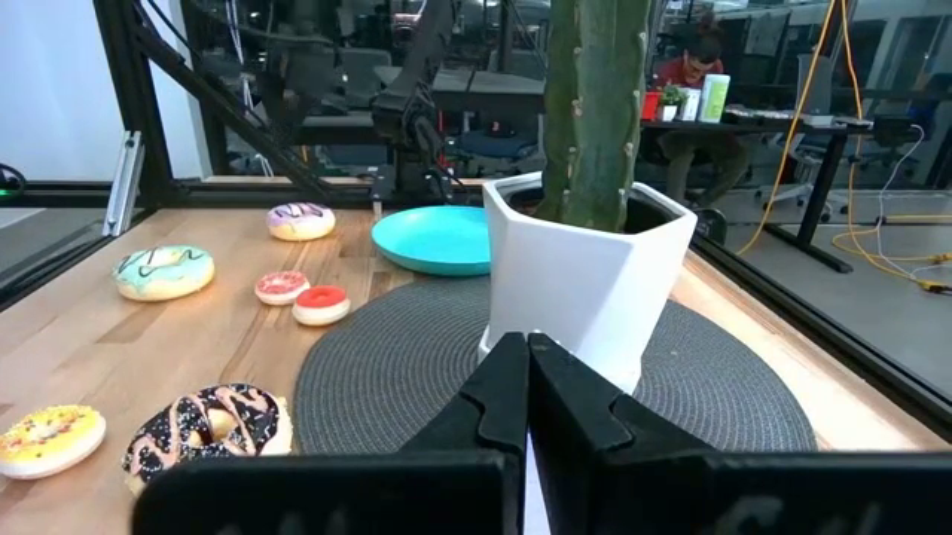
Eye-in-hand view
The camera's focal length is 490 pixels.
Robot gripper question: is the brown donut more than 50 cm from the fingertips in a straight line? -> Nope
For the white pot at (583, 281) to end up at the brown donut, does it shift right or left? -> Left
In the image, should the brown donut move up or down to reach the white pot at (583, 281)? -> Up
